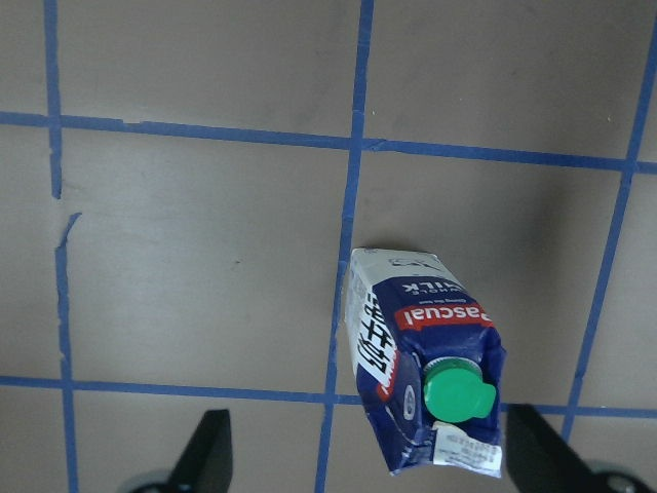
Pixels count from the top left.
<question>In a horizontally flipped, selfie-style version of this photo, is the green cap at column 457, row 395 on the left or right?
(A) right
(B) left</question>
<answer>B</answer>
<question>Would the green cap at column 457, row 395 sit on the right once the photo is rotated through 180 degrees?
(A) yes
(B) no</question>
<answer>B</answer>
